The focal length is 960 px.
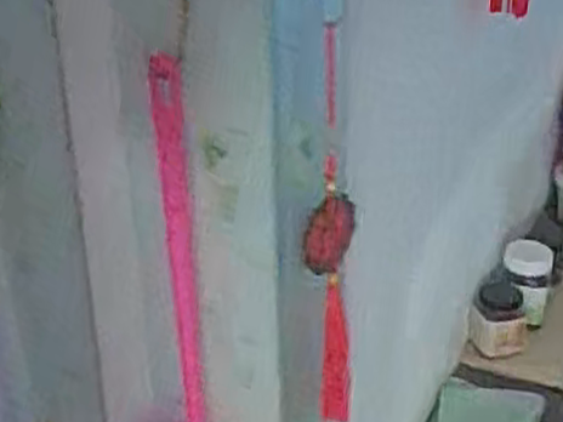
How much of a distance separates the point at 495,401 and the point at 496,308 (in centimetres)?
16.7

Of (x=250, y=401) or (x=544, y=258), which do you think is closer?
(x=250, y=401)

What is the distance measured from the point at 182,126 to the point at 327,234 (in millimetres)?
134

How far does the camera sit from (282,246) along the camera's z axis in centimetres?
68.6

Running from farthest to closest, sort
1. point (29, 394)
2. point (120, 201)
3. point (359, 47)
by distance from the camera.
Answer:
point (359, 47), point (29, 394), point (120, 201)

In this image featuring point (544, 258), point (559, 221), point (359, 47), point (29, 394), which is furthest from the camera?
point (559, 221)

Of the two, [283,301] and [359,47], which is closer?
[283,301]

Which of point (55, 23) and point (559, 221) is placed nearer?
point (55, 23)

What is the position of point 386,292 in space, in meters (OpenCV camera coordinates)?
(0.151, 0.118, 1.374)

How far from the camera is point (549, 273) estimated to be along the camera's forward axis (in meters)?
1.323

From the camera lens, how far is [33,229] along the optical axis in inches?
30.31

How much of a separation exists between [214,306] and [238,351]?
1.66 inches

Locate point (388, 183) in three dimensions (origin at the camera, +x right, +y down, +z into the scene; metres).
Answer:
(0.144, -0.036, 1.281)

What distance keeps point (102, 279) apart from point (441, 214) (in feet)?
2.197

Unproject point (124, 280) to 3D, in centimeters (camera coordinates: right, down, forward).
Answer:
(-12.0, 5.3, 74.2)

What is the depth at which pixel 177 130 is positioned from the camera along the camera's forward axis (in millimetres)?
636

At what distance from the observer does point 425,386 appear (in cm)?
136.4

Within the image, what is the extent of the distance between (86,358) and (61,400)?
2.33 inches

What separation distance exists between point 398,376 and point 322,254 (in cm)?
74.3

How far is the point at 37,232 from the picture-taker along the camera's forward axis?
771 millimetres

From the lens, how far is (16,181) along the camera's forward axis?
767mm

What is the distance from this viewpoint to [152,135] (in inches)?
25.58

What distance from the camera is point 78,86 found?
67.5 centimetres
